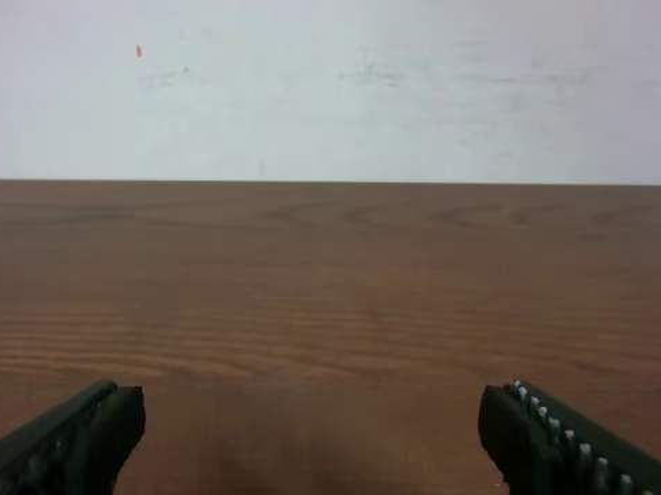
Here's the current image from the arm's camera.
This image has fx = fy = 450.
Give me the range from the camera to point (641, 297). Answer in millimeters.
418 mm.
Please compare point (613, 233) and point (394, 400) and say which is nearer to the camera.
Point (394, 400).
distance camera point (222, 279)
Answer in millimeters.
418 mm.
the depth at point (175, 465) in millimeters?
258 mm.
Camera-to-point (612, 356) range in millimeters?
351 mm.
What distance separates point (378, 444) from the camera in millimeters?
277 mm.
Estimate, in the real 3D scene, the distance from point (378, 444) to point (394, 400). Answer in millimeters.
37 mm.
Distance from point (613, 233) to point (641, 297) in millimeters?
129 mm.
